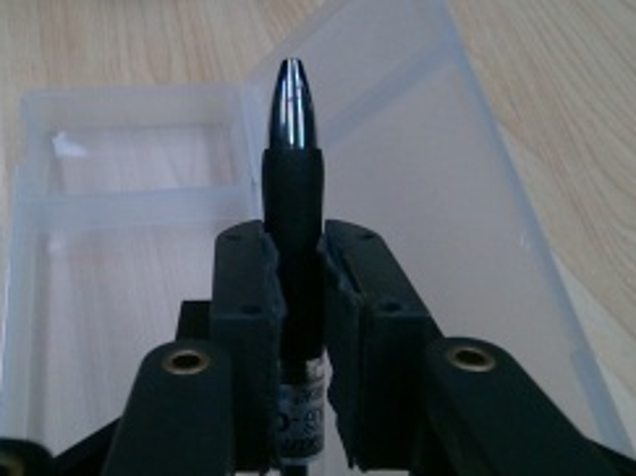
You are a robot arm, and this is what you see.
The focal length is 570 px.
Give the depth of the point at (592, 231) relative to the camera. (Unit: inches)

about 8.5 in

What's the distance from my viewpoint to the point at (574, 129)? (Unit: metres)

about 0.238 m

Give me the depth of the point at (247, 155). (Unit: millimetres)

about 202 mm

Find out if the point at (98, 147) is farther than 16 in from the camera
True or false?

false

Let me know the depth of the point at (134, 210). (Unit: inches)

about 7.2 in

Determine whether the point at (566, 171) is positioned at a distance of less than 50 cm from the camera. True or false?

true

